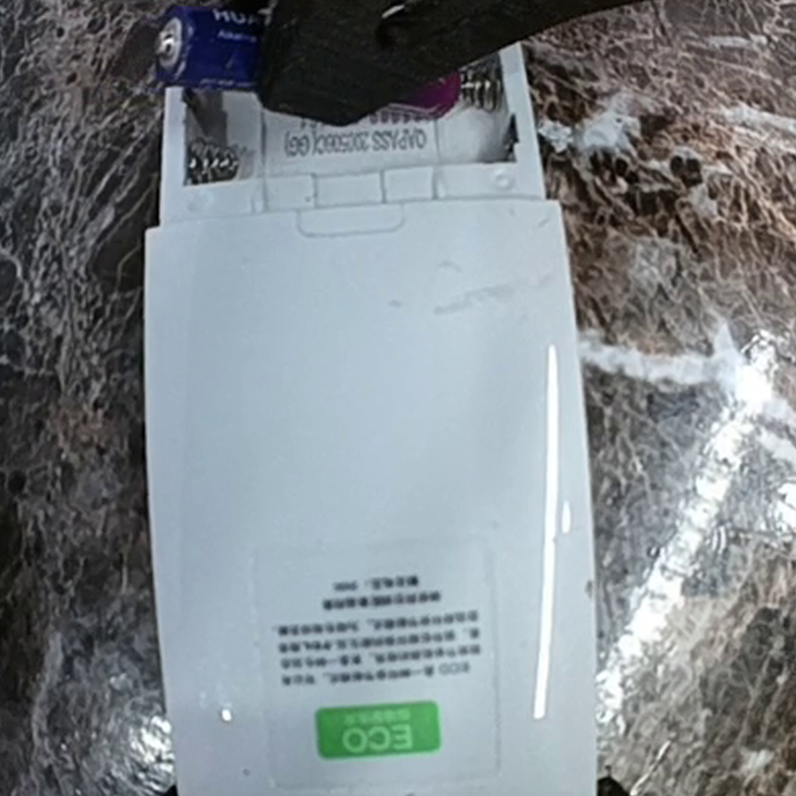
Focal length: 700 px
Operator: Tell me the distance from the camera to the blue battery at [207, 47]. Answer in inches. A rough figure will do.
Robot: 3
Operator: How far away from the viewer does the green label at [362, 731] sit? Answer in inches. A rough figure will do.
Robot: 3
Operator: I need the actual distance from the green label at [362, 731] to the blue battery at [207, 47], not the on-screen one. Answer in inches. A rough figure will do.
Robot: 3
